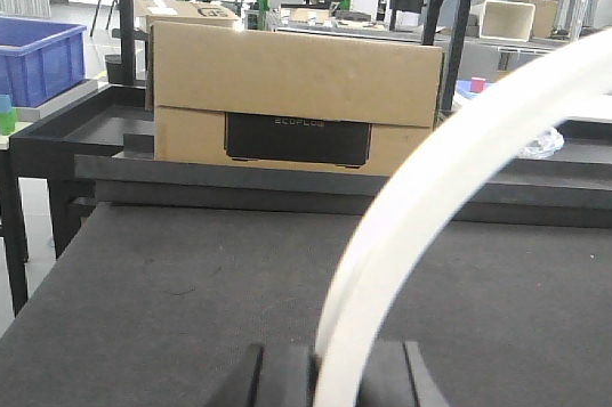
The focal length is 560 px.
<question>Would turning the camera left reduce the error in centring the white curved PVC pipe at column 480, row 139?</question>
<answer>No</answer>
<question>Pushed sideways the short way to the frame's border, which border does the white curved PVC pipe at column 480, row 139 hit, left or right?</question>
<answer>Right</answer>
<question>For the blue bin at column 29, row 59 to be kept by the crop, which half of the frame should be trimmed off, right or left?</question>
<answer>Right</answer>
